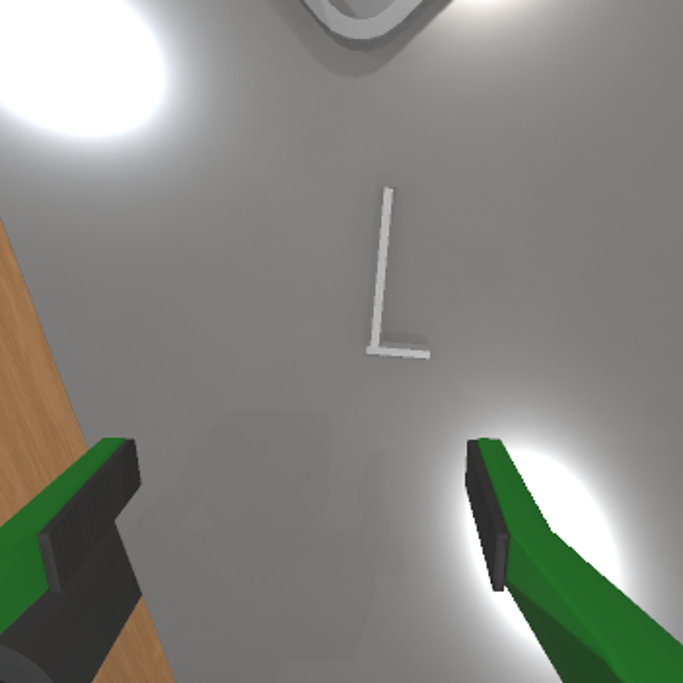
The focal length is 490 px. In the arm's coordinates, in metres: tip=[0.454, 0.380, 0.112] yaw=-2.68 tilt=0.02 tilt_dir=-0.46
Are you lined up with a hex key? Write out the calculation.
Hex key: pixel (382, 283)
Where the gripper would land: (345, 312)
Gap right in the image ≈ 0.015 m
Gap up in the image ≈ 0.015 m
Image right, in the arm's axes = (cos(yaw), sin(yaw)) = (cos(-2.68), sin(-2.68)) = (-0.895, -0.445)
Image up, in the arm's axes = (-sin(yaw), cos(yaw)) = (0.445, -0.895)
Move = gap right × image right + gap up × image up = 0.015 × (-0.895, -0.445) + 0.015 × (0.445, -0.895) = (-0.007, -0.020) m
Target = tip + move = (0.454, 0.380) + (-0.007, -0.020) = (0.447, 0.360) m
Length of the move = √((-0.007)² + (-0.020)²) = 0.021 m
Lined up (within 0.02 m)? 0.021 ≥ 0.02, so no
